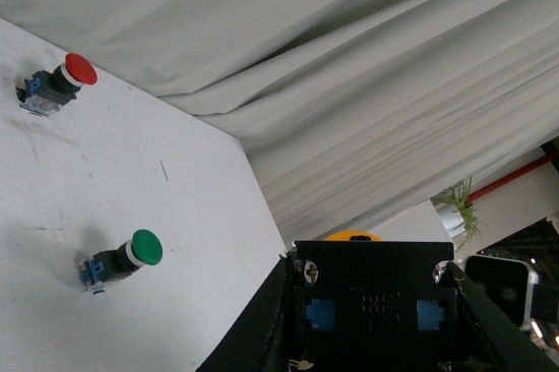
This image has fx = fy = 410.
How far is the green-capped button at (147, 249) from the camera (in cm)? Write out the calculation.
Physical size ≈ 3.4 cm
Endpoints: (147, 230), (147, 263)
Apparent size = 263 − 230 = 33 px
Depth = focal length × physical size / apparent size = 410 × 3.4 / 33 = 42.2 cm
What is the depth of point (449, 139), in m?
1.61
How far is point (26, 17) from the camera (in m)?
0.47
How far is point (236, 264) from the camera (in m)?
0.70
